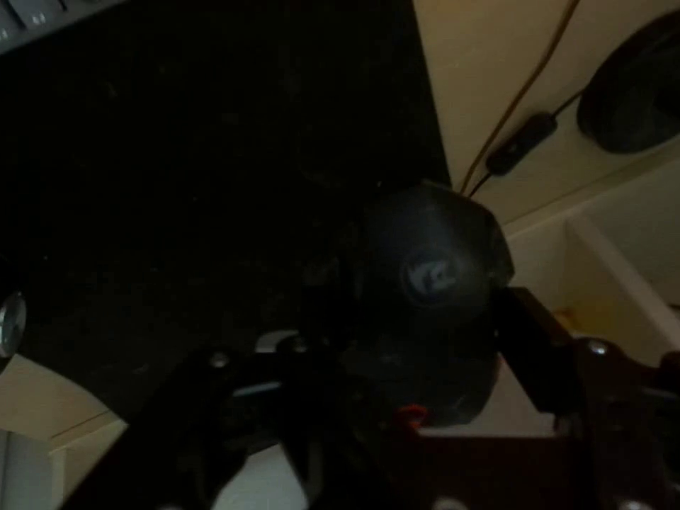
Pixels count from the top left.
I need the actual distance from the spot at (x=214, y=367) to the black mouse at (x=431, y=333), not the on-screen one.
7.0 cm
